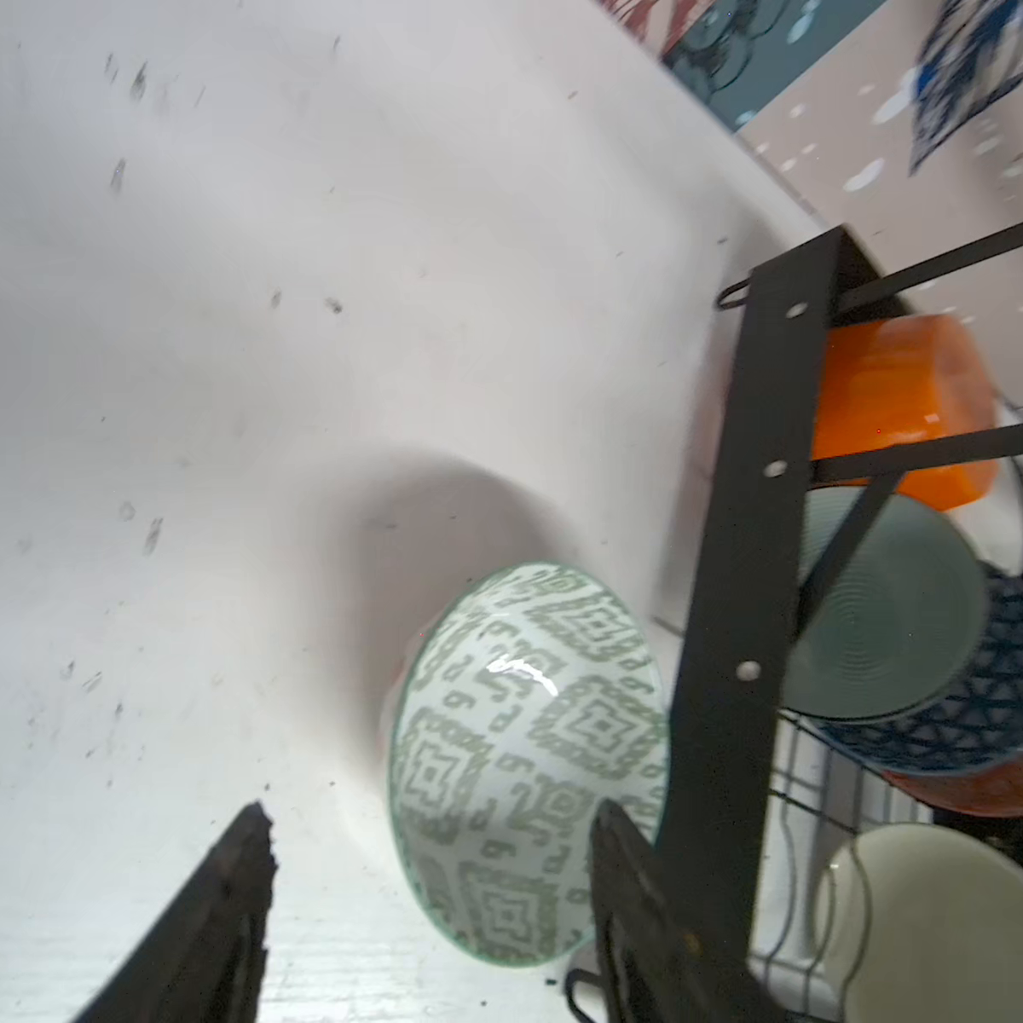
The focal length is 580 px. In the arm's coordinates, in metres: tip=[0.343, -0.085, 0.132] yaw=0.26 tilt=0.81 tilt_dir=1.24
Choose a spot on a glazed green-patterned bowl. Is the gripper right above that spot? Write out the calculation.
Glazed green-patterned bowl: at (529, 733)
Going straight down, the gripper lands at: (239, 718)
Offset right in the picture ≈ 0.117 m
Offset up in the picture ≈ -0.015 m
Picture right, in the arm's axes = (cos(yaw), sin(yaw)) = (cos(0.26), sin(0.26)) = (0.966, 0.257)
Picture up, in the arm's axes = (-sin(yaw), cos(yaw)) = (-0.257, 0.966)
Move = offset right × picture right + offset up × picture up = 0.117 × (0.966, 0.257) + (-0.015) × (-0.257, 0.966) = (0.117, 0.016) m
New position = tip + move = (0.343, -0.085) + (0.117, 0.016) = (0.460, -0.069) m
Length of the move = √(0.117² + 0.016²) = 0.118 m
Lined up (within 0.02 m)? 0.118 ≥ 0.02, so no
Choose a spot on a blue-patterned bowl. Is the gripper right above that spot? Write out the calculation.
Blue-patterned bowl: at (996, 712)
Going straight down, the gripper lands at: (239, 718)
Offset right in the picture ≈ 0.321 m
Offset up in the picture ≈ -0.012 m
Picture right, in the arm's axes = (cos(yaw), sin(yaw)) = (cos(0.26), sin(0.26)) = (0.966, 0.257)
Picture up, in the arm's axes = (-sin(yaw), cos(yaw)) = (-0.257, 0.966)
Move = offset right × picture right + offset up × picture up = 0.321 × (0.966, 0.257) + (-0.012) × (-0.257, 0.966) = (0.313, 0.071) m
New position = tip + move = (0.343, -0.085) + (0.313, 0.071) = (0.656, -0.014) m
Length of the move = √(0.313² + 0.071²) = 0.321 m
Lined up (within 0.02 m)? 0.321 ≥ 0.02, so no
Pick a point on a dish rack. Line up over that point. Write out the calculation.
Dish rack: at (751, 840)
Going straight down, the gripper lands at: (239, 718)
Offset right in the picture ≈ 0.173 m
Offset up in the picture ≈ -0.046 m
Picture right, in the arm's axes = (cos(yaw), sin(yaw)) = (cos(0.26), sin(0.26)) = (0.966, 0.257)
Picture up, in the arm's axes = (-sin(yaw), cos(yaw)) = (-0.257, 0.966)
Move = offset right × picture right + offset up × picture up = 0.173 × (0.966, 0.257) + (-0.046) × (-0.257, 0.966) = (0.179, 0.000) m
New position = tip + move = (0.343, -0.085) + (0.179, 0.000) = (0.522, -0.085) m
Length of the move = √(0.179² + 0.000²) = 0.179 m
Lined up before moving (within 0.02 m)? 0.179 ≥ 0.02, so no
